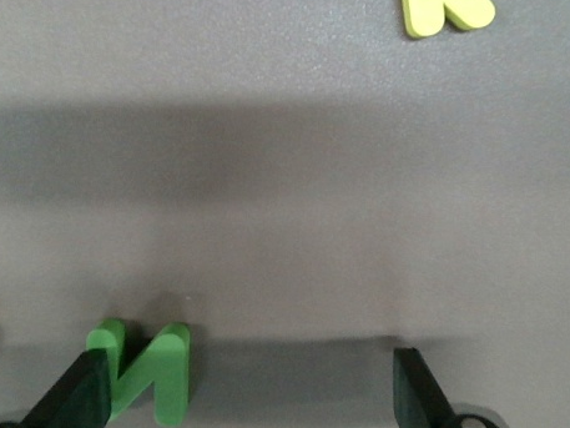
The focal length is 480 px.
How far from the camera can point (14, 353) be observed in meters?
0.154

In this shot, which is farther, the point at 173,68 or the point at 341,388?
the point at 341,388

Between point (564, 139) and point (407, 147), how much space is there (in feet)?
0.150

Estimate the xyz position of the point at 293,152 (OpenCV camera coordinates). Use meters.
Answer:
(0.003, -0.018, 0.138)

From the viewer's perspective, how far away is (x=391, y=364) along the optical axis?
6.12 inches

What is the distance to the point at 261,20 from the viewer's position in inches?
5.05

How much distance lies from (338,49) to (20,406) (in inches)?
5.88

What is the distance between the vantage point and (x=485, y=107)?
0.135 m

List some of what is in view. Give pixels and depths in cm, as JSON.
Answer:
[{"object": "green letter", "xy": [142, 369], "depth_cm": 14.6}]

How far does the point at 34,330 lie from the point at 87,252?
0.032 m

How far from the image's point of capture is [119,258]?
14.6 centimetres

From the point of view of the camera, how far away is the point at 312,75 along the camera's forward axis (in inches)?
5.21

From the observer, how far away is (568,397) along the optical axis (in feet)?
0.522

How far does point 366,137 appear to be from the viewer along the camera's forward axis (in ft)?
0.449

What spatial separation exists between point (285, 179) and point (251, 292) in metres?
0.037

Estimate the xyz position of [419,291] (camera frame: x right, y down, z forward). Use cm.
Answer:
(4.1, 2.3, 14.9)
